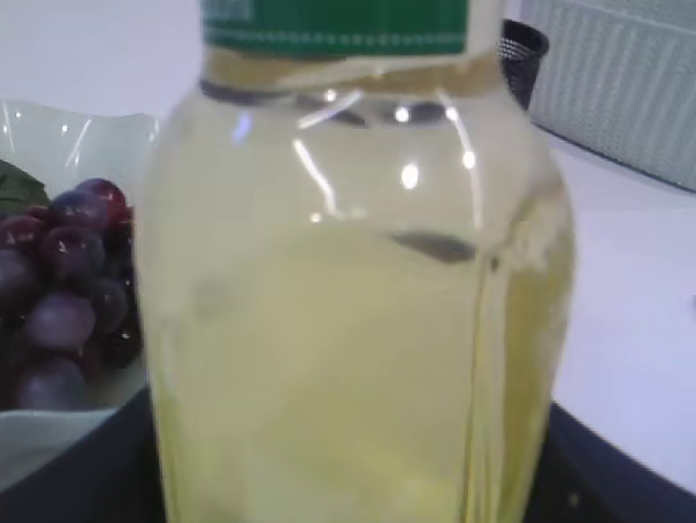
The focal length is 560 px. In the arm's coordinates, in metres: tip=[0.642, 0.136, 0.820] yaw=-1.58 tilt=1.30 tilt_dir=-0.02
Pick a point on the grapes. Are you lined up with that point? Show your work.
Grapes: at (39, 300)
Going straight down, the gripper lands: below the image
Offset right in the image ≈ -0.086 m
Offset up in the image ≈ 0.048 m
Image right, in the arm's axes = (cos(yaw), sin(yaw)) = (cos(-1.58), sin(-1.58)) = (-0.009, -1.000)
Image up, in the arm's axes = (-sin(yaw), cos(yaw)) = (1.000, -0.009)
Move = offset right × image right + offset up × image up = -0.086 × (-0.009, -1.000) + 0.048 × (1.000, -0.009) = (0.049, 0.086) m
New position = tip + move = (0.642, 0.136) + (0.049, 0.086) = (0.691, 0.222) m
Distance to move = √(0.049² + 0.086²) = 0.099 m
Lined up (within 0.02 m)? 0.099 ≥ 0.02, so no
